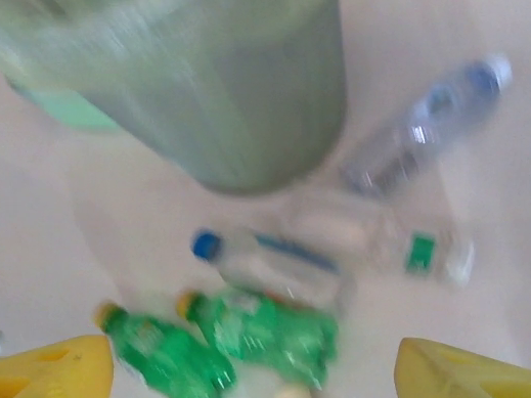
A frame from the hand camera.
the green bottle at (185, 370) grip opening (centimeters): 5.3
